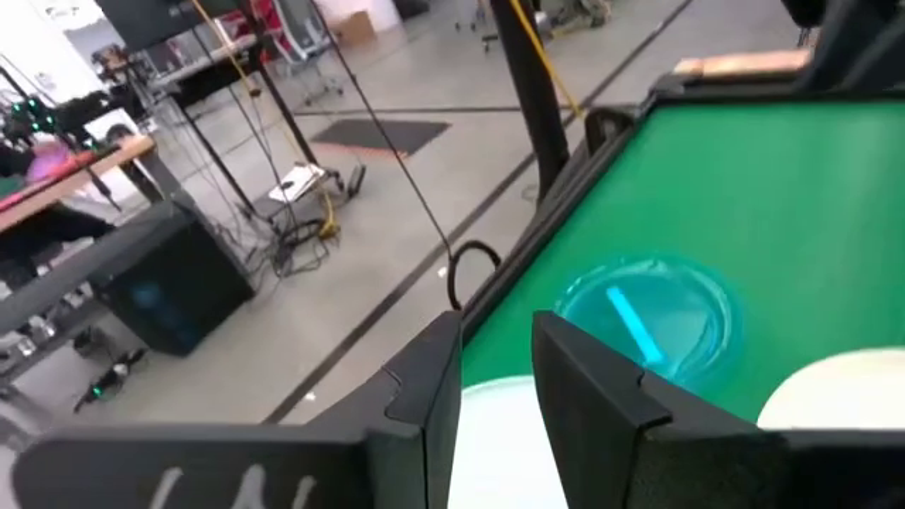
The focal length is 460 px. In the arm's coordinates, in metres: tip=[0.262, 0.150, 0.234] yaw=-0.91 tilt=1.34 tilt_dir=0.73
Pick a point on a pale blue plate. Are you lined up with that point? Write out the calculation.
Pale blue plate: at (494, 439)
Where the gripper would land if lowered straight down: below the image
Offset right in the image ≈ -0.053 m
Offset up in the image ≈ 0.130 m
Image right, in the arm's axes = (cos(yaw), sin(yaw)) = (cos(-0.91), sin(-0.91)) = (0.614, -0.790)
Image up, in the arm's axes = (-sin(yaw), cos(yaw)) = (0.790, 0.614)
Move = offset right × image right + offset up × image up = -0.053 × (0.614, -0.790) + 0.130 × (0.790, 0.614) = (0.070, 0.122) m
Target = tip + move = (0.262, 0.150) + (0.070, 0.122) = (0.332, 0.272) m
Length of the move = √(0.070² + 0.122²) = 0.141 m
Lined up (within 0.02 m)? 0.141 ≥ 0.02, so no
